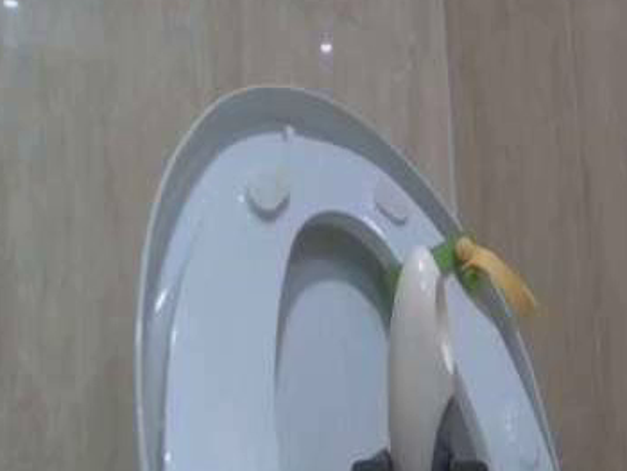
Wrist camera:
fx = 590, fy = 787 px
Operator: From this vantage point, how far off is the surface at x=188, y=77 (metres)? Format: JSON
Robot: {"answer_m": 0.793}
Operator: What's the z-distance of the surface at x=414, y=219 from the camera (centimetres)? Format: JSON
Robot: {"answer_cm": 57.5}
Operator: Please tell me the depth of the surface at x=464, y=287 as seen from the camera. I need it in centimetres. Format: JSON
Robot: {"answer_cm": 56.6}
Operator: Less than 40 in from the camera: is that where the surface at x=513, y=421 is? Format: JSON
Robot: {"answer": true}
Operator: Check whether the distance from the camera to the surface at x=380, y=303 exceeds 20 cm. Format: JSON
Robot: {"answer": true}
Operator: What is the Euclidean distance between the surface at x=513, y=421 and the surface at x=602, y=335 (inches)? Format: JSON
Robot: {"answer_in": 13.7}
